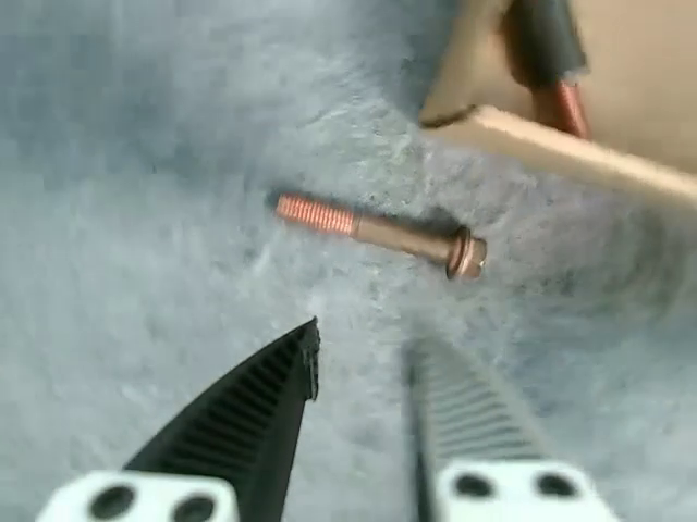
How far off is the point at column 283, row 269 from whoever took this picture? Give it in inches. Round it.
Approximately 7 in.

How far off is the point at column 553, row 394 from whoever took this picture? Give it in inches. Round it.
Approximately 8 in.

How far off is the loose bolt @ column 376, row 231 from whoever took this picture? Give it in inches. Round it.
Approximately 7 in.

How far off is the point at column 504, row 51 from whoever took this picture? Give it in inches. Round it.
Approximately 7 in.

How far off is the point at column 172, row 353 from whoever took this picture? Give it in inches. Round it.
Approximately 7 in.

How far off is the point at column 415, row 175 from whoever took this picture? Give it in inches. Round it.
Approximately 7 in.

